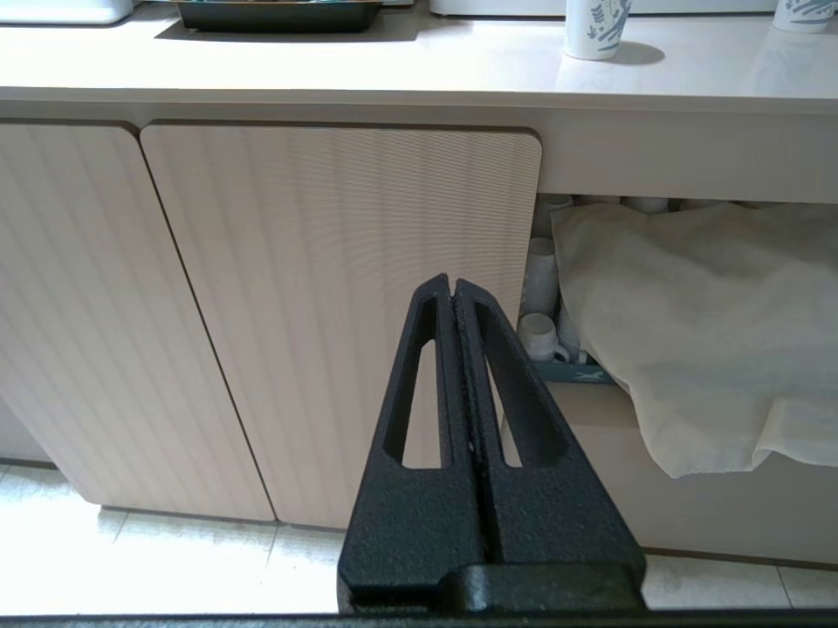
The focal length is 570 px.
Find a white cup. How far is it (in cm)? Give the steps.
Position in the image: (536, 325)
Endpoints: (528, 314), (552, 361)
Size in the image = sqrt((552 - 528)**2 + (361 - 314)**2) = 53 px
True size ~ 8.1 cm
Distance from the camera = focal length * true size / size in the image = 570 * 8.1 / 53 = 87.1 cm
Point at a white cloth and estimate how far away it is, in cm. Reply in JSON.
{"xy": [769, 317], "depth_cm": 78.8}
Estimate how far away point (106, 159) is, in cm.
60.4
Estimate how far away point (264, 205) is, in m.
0.620
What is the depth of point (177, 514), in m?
1.185
